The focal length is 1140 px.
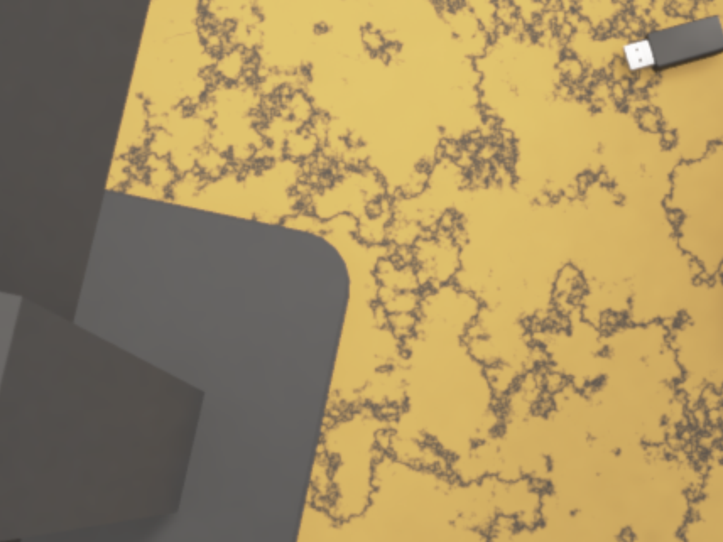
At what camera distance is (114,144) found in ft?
1.294

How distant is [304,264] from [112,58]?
174mm

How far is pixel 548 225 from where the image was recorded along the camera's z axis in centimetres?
53.9

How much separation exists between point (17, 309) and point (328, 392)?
0.279 meters

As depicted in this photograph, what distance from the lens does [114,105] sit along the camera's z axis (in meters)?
0.386

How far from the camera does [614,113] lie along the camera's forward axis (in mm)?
549

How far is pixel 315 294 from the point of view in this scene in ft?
1.718

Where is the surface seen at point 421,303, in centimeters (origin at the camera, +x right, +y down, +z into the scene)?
(2.8, 1.5, 53.3)

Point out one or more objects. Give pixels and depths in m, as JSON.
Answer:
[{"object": "plug", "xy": [678, 46], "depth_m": 0.545}]

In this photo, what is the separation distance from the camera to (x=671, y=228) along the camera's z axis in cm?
53.8

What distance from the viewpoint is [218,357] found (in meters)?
0.519

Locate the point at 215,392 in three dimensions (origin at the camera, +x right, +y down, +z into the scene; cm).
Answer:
(-6.6, 5.5, 51.6)

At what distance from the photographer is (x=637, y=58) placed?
54.7 cm
